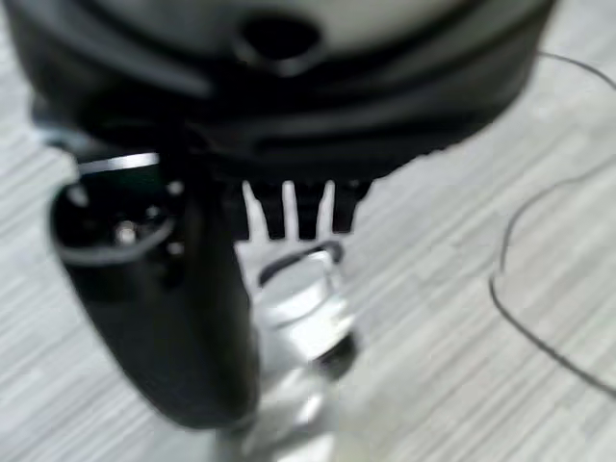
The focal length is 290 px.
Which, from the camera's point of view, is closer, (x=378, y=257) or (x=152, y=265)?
(x=152, y=265)

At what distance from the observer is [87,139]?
0.181 ft

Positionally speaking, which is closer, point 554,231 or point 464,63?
point 464,63

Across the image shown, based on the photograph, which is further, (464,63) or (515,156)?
(515,156)

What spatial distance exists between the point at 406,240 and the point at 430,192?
12.8cm

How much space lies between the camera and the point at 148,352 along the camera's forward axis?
0.217 ft

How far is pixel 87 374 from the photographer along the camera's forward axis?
586 mm

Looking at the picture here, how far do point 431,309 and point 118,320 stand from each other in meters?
0.64

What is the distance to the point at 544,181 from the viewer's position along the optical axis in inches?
26.74

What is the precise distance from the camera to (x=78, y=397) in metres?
0.58

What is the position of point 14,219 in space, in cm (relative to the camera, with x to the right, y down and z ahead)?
(-67.0, -4.6, 65.3)

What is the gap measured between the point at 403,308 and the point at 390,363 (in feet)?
0.38

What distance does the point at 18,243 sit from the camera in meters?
0.64

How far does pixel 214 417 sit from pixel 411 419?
61.4 centimetres

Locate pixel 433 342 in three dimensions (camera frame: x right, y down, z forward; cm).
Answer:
(26.1, 21.1, 59.9)

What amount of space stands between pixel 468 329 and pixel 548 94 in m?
0.62

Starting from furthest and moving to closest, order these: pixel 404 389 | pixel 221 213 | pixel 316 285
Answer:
pixel 404 389
pixel 316 285
pixel 221 213

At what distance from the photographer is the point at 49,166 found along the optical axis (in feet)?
2.22

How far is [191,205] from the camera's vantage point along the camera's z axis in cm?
6.1

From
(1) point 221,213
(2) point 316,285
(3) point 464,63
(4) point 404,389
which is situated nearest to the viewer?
(3) point 464,63

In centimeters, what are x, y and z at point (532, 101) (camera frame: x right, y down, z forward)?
(56.2, -34.7, 71.9)

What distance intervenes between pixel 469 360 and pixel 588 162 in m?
0.56

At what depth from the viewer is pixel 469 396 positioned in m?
0.58
